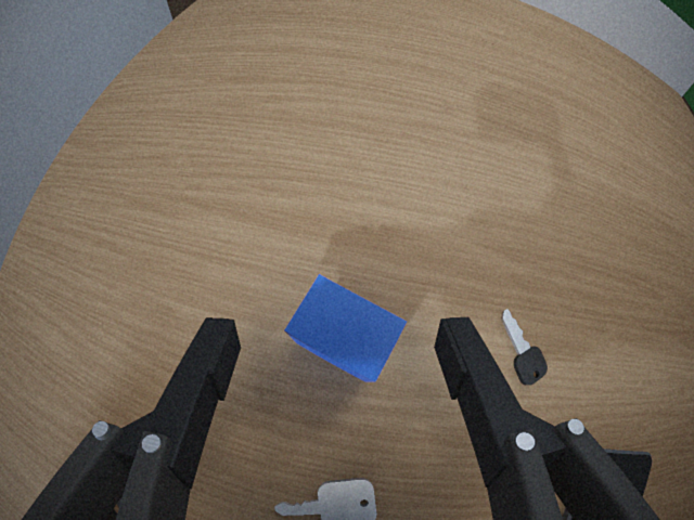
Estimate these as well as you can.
[request] How far is the key @ 337,502 away from the block @ 345,329 in millimetres?
[reply] From the key @ 337,502 to the block @ 345,329 it is 85mm.
[request] closer one? the spot at 162,185 / the block @ 345,329
[reply] Of the spot at 162,185 and the block @ 345,329, the one in front from the camera's view is the block @ 345,329.
[request] Determine whether the key @ 337,502 is positioned at a distance of less than 200mm from the camera. (Y/N)
[reply] Y
[request] Check if the spot at 84,202 is closer to camera than the spot at 213,54. (Y/N)
[reply] Y
[request] how far away is the spot at 16,159 from the camera in this shot
I need it in millimetres.
[reply] The camera is separated from the spot at 16,159 by 264mm.
[request] what is distance of the spot at 114,139 to the camera
I need it in millimetres.
[reply] Looking through the camera, the spot at 114,139 is about 193mm away.
[request] Which of the spot at 344,26 and the spot at 375,312 is the camera farther from?
[reply] Checking the spot at 344,26 against the spot at 375,312, the farther from the camera turns out to be the spot at 344,26.
